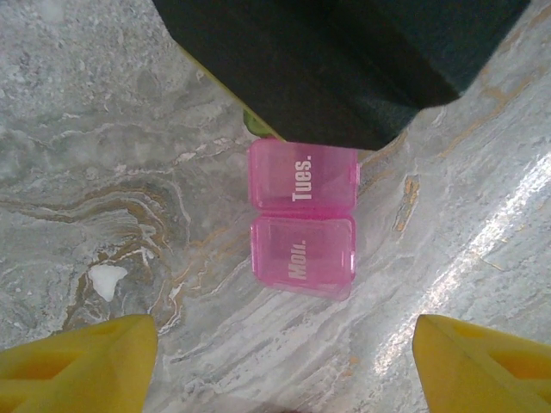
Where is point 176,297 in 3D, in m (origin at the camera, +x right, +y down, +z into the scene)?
(-0.051, 0.044, 0.166)

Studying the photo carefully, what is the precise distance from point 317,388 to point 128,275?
0.108m

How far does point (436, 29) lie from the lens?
4.1 cm

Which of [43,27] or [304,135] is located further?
[43,27]

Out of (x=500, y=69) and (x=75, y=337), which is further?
(x=500, y=69)

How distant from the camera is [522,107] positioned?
12.8 centimetres

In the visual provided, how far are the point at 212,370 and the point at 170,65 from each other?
0.147 m

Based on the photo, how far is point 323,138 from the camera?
0.219ft

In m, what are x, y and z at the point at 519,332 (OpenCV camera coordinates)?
(0.103, 0.054, 0.144)

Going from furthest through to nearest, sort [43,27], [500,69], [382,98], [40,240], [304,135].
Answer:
[40,240], [43,27], [500,69], [304,135], [382,98]

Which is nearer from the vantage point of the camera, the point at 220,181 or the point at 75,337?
the point at 75,337

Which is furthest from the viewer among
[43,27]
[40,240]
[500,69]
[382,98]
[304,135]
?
[40,240]

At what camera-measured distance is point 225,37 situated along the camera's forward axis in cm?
5.9

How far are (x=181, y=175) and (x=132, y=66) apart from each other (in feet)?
0.172

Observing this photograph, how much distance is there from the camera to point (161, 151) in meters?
0.153

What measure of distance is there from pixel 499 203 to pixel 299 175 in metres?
0.084

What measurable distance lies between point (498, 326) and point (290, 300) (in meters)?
0.091

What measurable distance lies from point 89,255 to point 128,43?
0.340ft

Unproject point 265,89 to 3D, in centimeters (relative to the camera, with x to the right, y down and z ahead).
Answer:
(-0.3, -2.3, 6.6)

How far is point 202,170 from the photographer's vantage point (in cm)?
15.2

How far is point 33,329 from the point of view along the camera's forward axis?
7.22 inches

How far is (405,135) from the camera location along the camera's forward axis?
0.136 metres

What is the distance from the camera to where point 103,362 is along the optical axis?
6.9 centimetres
